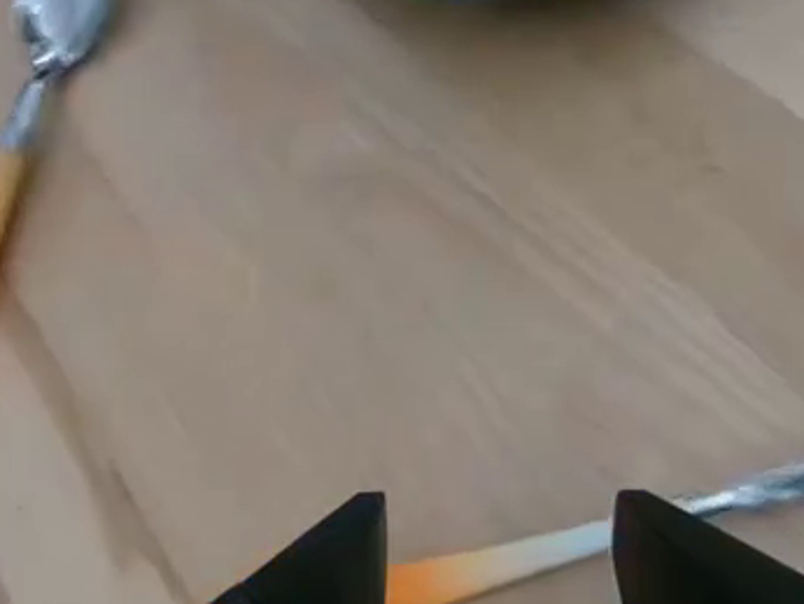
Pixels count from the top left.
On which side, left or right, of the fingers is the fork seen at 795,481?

right

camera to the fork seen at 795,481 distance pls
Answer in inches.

6.1

